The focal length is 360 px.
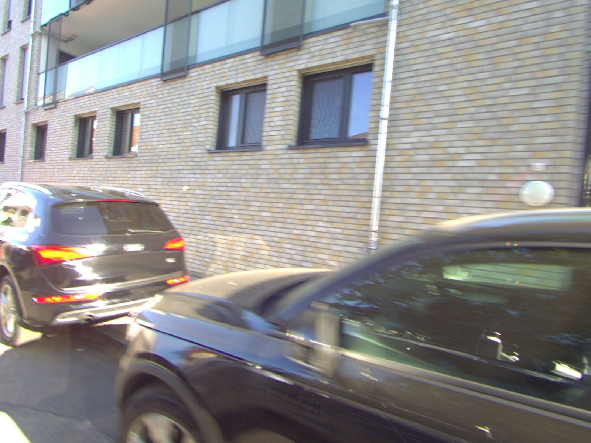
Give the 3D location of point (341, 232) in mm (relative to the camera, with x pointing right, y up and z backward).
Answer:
(700, -154, -5532)

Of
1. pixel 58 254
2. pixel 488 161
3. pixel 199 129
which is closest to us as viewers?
pixel 58 254

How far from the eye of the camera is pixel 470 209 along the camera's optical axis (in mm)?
4553

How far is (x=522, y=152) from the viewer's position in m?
4.27

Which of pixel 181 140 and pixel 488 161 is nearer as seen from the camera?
pixel 488 161

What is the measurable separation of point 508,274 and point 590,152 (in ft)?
13.3

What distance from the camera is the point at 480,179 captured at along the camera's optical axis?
4511 millimetres

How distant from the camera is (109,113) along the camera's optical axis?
9.65m

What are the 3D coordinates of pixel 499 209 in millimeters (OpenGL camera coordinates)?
(2422, 137, -4360)

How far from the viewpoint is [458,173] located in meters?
4.66

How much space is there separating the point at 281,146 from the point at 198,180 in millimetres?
2151

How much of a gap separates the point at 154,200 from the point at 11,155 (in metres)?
9.27

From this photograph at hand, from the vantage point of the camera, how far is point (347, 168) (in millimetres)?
5542

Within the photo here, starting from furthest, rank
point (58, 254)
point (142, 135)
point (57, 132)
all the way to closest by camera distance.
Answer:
1. point (57, 132)
2. point (142, 135)
3. point (58, 254)

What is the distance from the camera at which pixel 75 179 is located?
1049 cm

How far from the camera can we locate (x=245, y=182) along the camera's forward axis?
6.68 metres

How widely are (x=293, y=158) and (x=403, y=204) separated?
2024 millimetres

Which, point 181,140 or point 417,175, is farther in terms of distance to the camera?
point 181,140

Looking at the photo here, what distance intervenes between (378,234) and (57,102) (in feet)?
37.2

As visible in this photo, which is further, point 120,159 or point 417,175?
point 120,159

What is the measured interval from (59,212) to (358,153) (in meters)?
3.88

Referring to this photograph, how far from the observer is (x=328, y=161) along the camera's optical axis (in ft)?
18.7

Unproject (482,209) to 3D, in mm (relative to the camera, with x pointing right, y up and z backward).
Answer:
(2266, 140, -4458)
